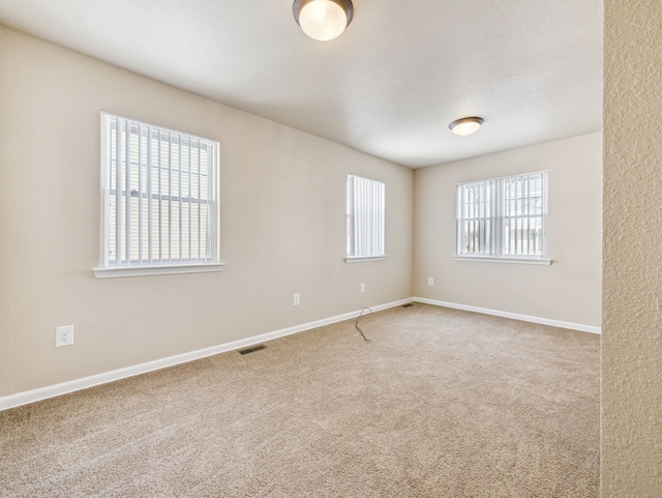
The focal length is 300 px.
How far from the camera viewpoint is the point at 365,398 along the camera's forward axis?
2027 mm

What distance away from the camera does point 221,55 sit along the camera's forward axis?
6.84ft

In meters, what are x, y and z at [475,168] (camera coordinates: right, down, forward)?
(2.14, -1.20, 4.44)

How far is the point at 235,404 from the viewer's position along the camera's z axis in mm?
1947

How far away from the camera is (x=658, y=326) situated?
0.58 metres

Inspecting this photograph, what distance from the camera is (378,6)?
1.65 metres

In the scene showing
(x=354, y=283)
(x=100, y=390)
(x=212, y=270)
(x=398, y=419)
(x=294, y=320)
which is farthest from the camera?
(x=354, y=283)

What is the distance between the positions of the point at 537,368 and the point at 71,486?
3.09 m

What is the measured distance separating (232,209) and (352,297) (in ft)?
6.71

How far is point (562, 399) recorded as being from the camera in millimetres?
2006

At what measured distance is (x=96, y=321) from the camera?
217 cm

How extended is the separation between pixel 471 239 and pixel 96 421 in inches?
181

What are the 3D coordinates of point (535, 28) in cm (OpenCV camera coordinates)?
(123, -133, 181)

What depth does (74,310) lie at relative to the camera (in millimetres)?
2094

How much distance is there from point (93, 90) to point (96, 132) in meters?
0.30

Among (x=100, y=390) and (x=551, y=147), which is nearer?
(x=100, y=390)

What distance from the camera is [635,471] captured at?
60 cm

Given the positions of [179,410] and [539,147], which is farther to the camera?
[539,147]

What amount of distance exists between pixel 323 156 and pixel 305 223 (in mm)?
890

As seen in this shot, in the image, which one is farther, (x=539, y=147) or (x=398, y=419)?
(x=539, y=147)

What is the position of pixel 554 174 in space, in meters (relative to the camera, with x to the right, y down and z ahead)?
(2.79, -0.93, 3.73)

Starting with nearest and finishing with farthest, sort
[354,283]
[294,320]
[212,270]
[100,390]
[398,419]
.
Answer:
[398,419] → [100,390] → [212,270] → [294,320] → [354,283]

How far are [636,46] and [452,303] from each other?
14.7ft
